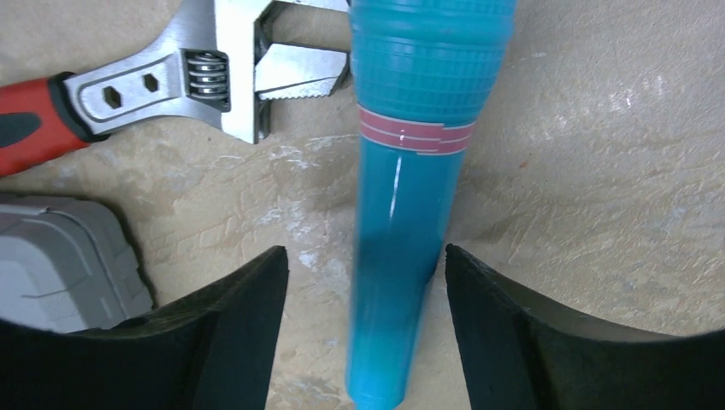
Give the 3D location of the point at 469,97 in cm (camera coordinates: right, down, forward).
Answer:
(2.6, -2.9, 9.7)

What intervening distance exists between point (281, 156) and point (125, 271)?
106mm

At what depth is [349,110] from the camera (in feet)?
0.468

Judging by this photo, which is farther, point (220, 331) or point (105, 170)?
point (105, 170)

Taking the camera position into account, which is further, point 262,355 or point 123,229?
point 123,229

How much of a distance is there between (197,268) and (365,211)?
0.404ft

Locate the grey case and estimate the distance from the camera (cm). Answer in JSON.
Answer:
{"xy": [60, 265], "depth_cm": 15.6}

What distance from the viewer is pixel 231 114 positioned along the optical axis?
0.137m

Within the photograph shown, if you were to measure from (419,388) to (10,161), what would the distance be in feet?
0.756

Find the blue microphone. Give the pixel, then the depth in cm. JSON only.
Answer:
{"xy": [400, 213], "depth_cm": 11.2}

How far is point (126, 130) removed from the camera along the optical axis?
16.7cm

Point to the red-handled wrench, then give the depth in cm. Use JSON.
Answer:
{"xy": [171, 85], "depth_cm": 14.1}

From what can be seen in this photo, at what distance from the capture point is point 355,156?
0.151 metres

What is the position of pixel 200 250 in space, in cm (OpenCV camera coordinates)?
(-8.7, 2.1, 19.1)

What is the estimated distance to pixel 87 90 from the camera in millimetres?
149

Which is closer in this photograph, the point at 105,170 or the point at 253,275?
the point at 253,275

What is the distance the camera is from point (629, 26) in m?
0.113

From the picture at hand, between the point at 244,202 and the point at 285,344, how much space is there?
0.293 ft

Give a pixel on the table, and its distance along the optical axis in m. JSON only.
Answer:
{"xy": [598, 170], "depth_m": 0.134}

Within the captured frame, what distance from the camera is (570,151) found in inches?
5.25

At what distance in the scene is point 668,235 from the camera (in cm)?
14.0
